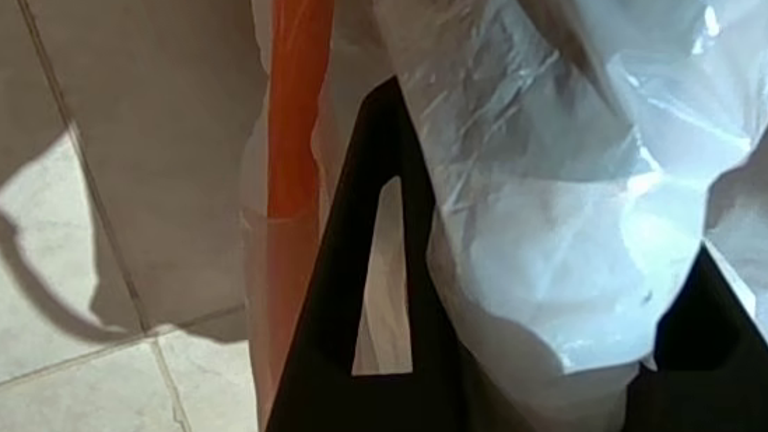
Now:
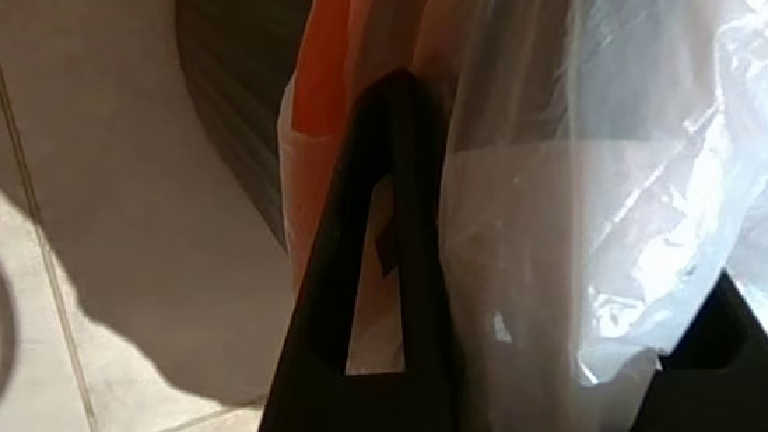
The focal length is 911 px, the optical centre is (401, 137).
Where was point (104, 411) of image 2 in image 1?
[148, 294]
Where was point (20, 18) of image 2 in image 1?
out of view
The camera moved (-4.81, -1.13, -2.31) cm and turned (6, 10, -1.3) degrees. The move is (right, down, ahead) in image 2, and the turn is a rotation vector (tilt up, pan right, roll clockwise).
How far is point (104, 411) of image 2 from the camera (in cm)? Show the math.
Match in image 1: (148, 294)
Lens distortion: small
Corrected for the turn = (148, 294) rotated by (-6, -10, 1.3) degrees = (-48, 401)
Parallax in x = -48 - 104 = -152 px
Pixels from centre = -48 - 401 = -449 px
Depth = (focal length * move right - pixels from centre * move ahead) / parallax = (911 * (-4.81) - (-449) * (-2.31)) / (-152) = (-4381.91 - 1037.19) / (-152) = -5419.1 / (-152) = 35.7 cm
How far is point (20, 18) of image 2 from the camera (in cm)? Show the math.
Match in image 1: out of view, so can't triangulate
Depth: about 31.0 cm
